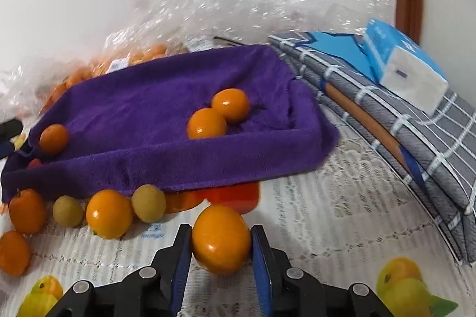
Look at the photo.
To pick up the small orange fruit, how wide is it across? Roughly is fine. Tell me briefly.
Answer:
3 centimetres wide.
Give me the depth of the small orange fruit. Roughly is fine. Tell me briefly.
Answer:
Approximately 10 centimetres.
